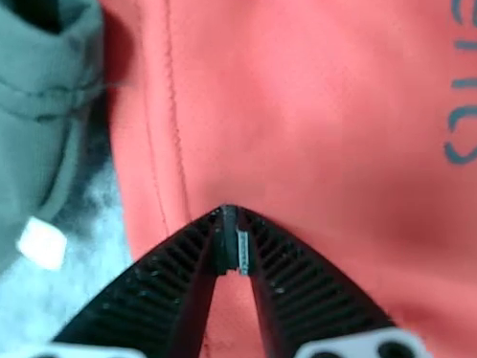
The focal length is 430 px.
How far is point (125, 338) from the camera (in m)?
0.080
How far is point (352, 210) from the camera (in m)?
0.118
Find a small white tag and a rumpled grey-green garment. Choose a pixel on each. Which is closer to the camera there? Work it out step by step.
Small white tag: pixel (40, 243), depth: about 11.7 cm
Rumpled grey-green garment: pixel (16, 114), depth: about 8.3 cm
Compare the depths: 8.3 < 11.7
Closer to the camera: rumpled grey-green garment
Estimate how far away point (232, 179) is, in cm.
11.7
